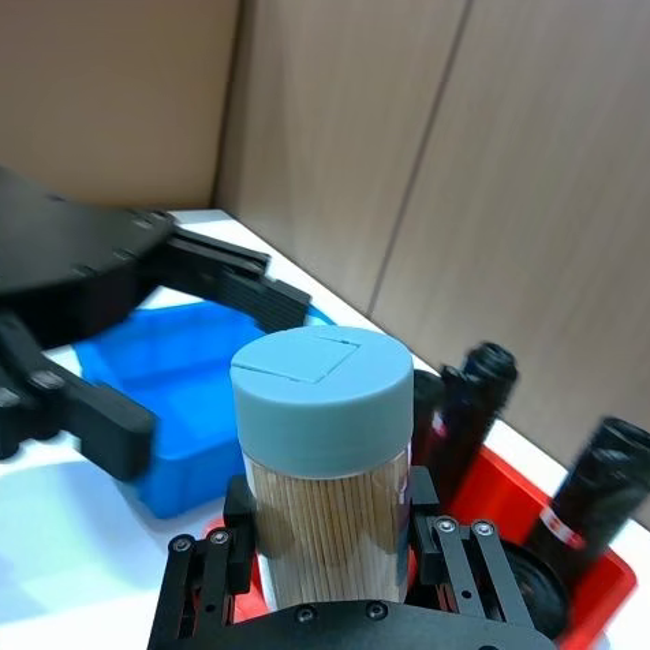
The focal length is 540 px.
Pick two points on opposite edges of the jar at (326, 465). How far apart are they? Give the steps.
Physical span ≈ 4.0 cm
Edge pixels: (247, 471), (408, 460)
Span in the image = √((408 - 247)² + (471 - 460)²) = 161 px
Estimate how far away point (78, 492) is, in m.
0.391
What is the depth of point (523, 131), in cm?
52.8
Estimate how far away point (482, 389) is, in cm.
37.3
